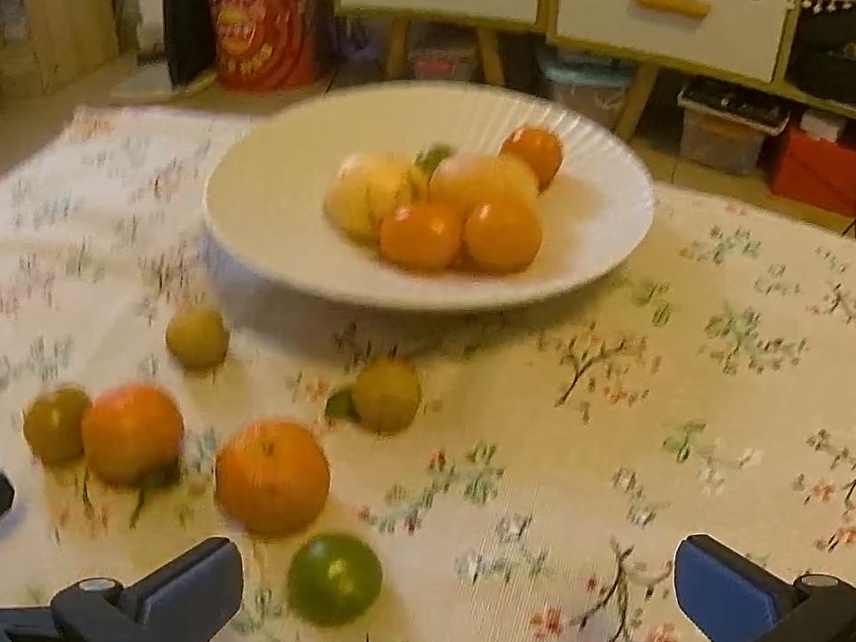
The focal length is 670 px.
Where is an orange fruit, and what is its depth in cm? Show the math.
Pixel: (271, 472)
Endpoints: (272, 419), (272, 535)
Size in the image = 535 − 419 = 116 px
Physical size ≈ 3.7 cm
Depth = focal length × physical size / size in the image = 670 × 3.7 / 116 = 21.4 cm
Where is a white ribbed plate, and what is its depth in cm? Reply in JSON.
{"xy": [266, 188], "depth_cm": 31.3}
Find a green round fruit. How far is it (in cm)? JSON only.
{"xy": [336, 577], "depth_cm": 18.4}
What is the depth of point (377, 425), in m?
0.243
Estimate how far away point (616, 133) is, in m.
1.116
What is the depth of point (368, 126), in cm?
36.1
